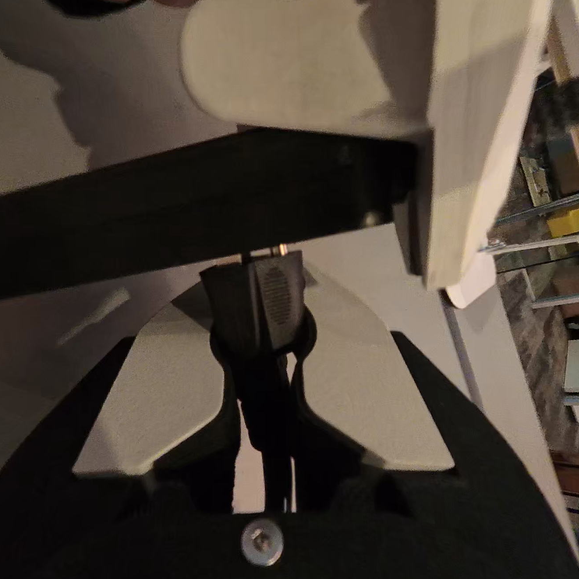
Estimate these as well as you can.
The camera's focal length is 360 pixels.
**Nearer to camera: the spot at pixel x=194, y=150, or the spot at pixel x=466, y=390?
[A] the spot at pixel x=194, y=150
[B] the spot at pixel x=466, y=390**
A

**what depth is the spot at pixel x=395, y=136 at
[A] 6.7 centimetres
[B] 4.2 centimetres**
A

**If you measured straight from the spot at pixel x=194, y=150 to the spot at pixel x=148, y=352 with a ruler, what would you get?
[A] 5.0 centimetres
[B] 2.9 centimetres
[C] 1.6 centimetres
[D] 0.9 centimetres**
A

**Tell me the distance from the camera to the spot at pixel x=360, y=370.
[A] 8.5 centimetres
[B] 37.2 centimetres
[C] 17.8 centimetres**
A

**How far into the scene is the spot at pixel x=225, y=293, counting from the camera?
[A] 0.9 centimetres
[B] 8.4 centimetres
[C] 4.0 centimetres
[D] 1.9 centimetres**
B

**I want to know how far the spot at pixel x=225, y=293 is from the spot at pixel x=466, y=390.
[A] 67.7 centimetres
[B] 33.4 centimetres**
B

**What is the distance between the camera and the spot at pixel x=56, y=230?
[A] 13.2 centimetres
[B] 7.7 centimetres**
B

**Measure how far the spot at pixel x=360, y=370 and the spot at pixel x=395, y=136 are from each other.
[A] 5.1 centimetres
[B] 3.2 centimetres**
A

